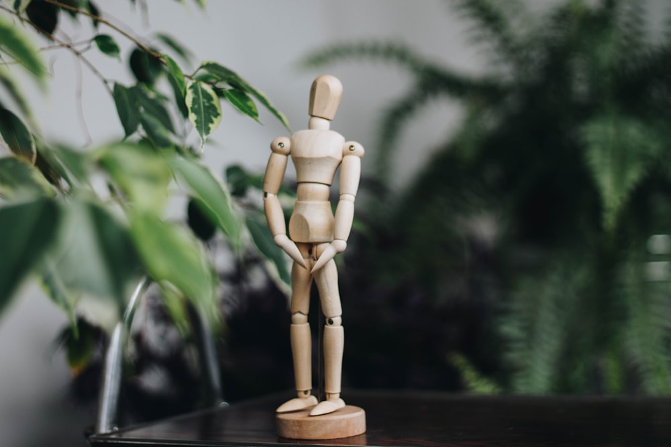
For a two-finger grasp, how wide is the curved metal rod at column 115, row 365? Around 1.5 cm
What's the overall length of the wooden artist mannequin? Around 27.8 cm
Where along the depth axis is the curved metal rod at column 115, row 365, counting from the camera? Around 80.2 cm
